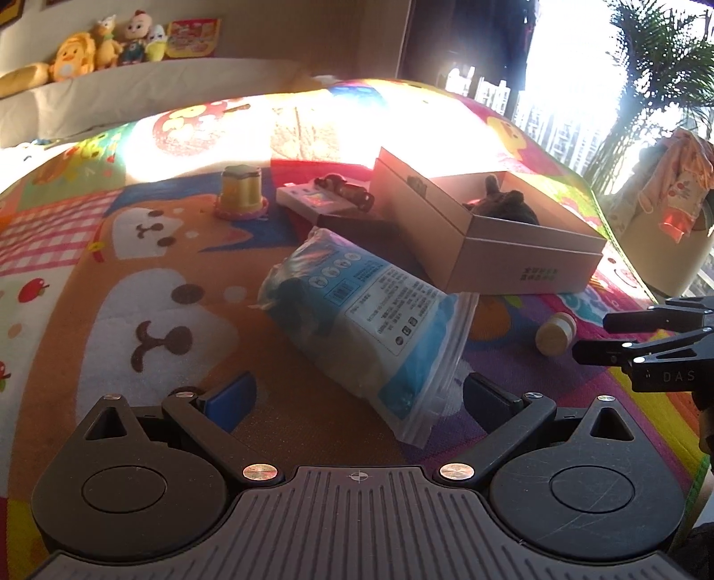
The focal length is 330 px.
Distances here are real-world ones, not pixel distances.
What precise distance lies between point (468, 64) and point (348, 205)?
6.484 ft

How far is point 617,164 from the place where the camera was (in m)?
1.461

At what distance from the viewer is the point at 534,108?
93.20 inches

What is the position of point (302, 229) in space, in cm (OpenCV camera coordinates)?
(-5.1, -6.1, 30.2)

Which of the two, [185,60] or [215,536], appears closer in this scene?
[215,536]

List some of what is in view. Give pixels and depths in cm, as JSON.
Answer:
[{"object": "blue-and-white plastic bag", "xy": [370, 321], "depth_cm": 15.1}, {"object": "yellow cup", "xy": [241, 189], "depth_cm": 28.6}, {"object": "small white box", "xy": [312, 198], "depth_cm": 31.9}, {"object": "open cardboard box", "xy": [512, 258], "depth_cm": 24.6}, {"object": "red cap", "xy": [556, 332], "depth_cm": 20.4}]

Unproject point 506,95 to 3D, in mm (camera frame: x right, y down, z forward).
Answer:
(1414, -1900, 2529)

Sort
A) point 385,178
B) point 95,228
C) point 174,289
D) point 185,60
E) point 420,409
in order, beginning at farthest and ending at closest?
1. point 185,60
2. point 385,178
3. point 95,228
4. point 174,289
5. point 420,409

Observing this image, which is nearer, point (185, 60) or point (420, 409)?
point (420, 409)

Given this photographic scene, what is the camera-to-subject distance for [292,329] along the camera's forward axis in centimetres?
17.2

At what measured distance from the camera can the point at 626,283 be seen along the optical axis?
376 mm

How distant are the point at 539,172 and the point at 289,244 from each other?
1.848ft

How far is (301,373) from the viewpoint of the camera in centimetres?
17.2

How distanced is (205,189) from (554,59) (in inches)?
122.57

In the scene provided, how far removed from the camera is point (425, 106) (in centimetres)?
52.0

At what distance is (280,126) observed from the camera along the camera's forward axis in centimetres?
41.0

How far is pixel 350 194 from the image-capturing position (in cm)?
34.2

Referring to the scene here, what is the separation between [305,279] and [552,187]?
1.997ft
